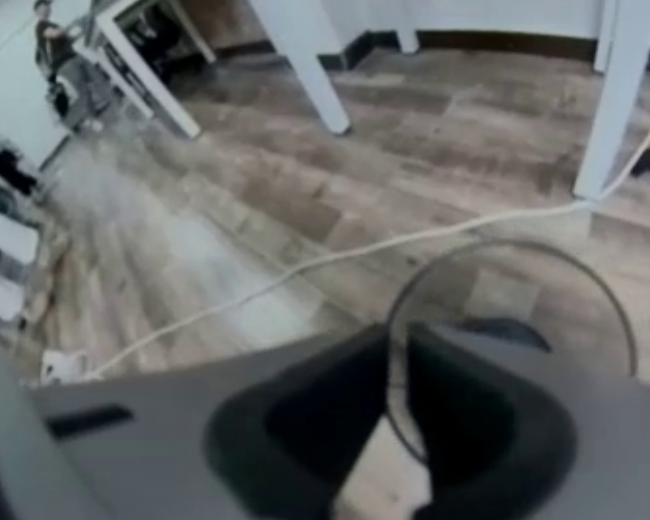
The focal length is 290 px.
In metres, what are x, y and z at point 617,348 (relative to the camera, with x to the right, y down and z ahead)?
(0.450, 0.180, 0.328)

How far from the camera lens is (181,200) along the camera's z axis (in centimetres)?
113.4

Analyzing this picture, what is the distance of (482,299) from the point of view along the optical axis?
483mm

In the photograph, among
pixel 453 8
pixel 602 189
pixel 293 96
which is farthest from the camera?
pixel 293 96

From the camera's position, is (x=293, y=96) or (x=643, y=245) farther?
(x=293, y=96)

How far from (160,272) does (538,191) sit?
3.718 ft

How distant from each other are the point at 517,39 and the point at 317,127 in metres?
0.773

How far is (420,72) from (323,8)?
0.462 meters

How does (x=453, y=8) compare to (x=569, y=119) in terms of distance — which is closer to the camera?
(x=569, y=119)

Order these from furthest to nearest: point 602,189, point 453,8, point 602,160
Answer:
point 453,8
point 602,189
point 602,160

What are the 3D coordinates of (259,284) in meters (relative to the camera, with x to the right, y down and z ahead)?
(-0.164, 0.062, 0.755)

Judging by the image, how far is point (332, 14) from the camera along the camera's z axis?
874mm

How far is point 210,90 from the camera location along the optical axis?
5.575ft

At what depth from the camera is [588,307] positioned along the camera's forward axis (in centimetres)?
37.5

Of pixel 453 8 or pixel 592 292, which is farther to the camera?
pixel 453 8

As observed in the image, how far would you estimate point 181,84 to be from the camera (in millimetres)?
2178

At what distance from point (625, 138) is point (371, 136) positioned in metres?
0.707

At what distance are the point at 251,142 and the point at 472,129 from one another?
0.839 metres

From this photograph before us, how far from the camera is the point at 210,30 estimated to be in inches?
70.19

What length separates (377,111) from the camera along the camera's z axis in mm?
844

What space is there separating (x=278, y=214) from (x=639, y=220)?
87.9 cm

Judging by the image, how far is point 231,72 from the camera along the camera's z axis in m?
1.706

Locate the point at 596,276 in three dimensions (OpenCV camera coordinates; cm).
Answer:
(46.9, 6.0, 38.2)
